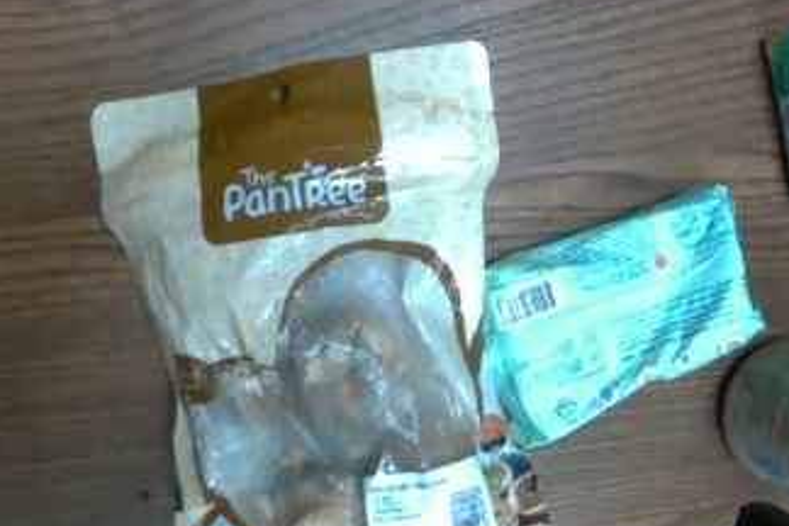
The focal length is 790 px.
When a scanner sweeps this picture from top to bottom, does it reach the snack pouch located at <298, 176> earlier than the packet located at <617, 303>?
yes

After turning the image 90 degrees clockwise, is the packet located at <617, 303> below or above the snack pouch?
below

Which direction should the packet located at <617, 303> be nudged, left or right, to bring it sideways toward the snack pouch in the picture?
left

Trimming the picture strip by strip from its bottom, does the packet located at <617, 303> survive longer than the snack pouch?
no

